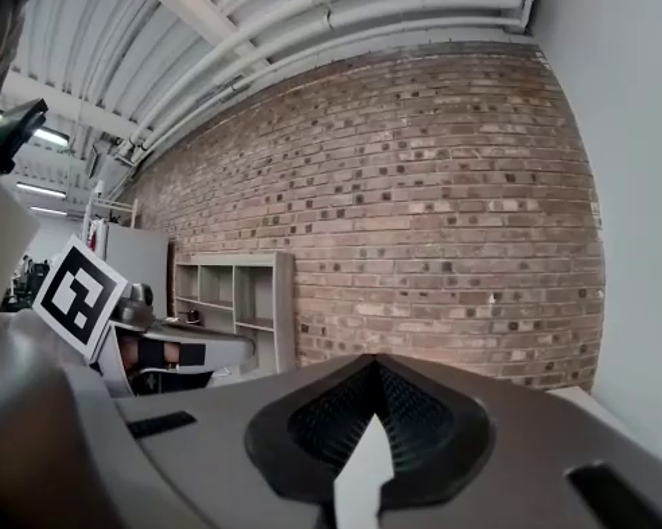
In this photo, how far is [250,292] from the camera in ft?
3.44

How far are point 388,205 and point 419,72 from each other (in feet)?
2.52

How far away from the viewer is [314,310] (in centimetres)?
92.8

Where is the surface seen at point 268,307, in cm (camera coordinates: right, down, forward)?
(-31.5, 21.4, 102.6)

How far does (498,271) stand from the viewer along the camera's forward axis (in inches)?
23.21

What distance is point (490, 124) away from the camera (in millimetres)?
592

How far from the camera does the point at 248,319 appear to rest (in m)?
0.99

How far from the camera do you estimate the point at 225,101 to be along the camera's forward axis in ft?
4.62

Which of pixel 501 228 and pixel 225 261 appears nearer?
pixel 501 228

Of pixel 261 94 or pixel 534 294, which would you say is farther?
pixel 261 94

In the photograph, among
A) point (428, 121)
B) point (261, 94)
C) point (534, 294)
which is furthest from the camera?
point (261, 94)

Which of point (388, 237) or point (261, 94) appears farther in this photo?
point (261, 94)

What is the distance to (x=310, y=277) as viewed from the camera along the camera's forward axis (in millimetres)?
942

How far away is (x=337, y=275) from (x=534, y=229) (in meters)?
0.82

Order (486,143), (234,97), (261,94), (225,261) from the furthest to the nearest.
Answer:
(234,97) → (261,94) → (225,261) → (486,143)

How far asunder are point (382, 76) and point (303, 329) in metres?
1.35

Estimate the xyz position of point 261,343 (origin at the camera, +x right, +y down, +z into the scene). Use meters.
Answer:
(-0.365, 0.405, 1.032)

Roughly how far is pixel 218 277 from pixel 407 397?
1.33 metres

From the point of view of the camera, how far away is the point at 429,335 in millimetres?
699

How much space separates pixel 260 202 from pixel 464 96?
1166mm

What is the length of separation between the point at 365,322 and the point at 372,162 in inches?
27.19

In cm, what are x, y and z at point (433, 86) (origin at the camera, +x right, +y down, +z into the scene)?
(45.0, -85.9, 70.3)

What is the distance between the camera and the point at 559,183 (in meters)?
0.46
